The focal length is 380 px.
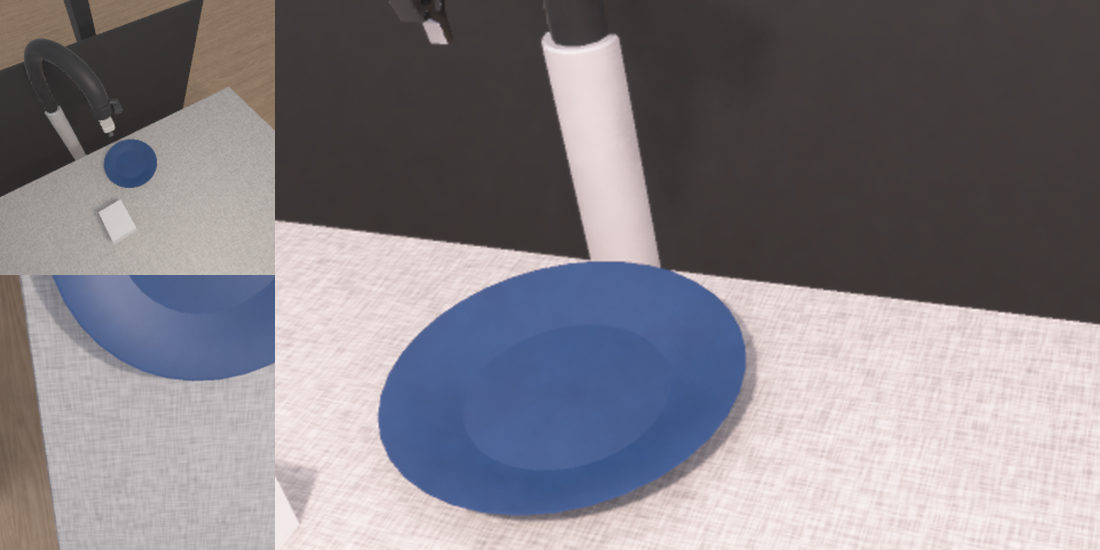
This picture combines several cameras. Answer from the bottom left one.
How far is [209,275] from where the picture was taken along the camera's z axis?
31.2 centimetres

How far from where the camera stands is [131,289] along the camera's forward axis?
308mm

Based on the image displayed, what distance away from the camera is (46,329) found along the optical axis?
32.1 centimetres

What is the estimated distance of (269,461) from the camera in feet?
1.34

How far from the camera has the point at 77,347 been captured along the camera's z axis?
33.2cm

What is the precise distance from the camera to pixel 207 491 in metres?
0.42
